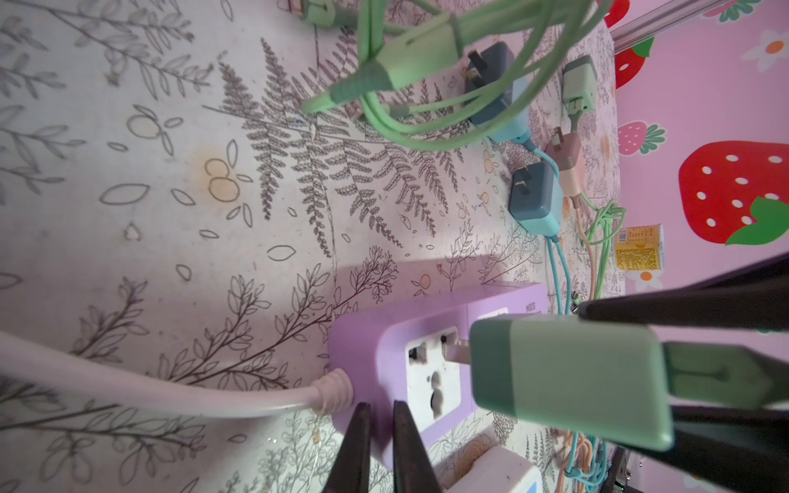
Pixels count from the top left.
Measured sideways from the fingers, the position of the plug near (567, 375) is 1.9 inches right.
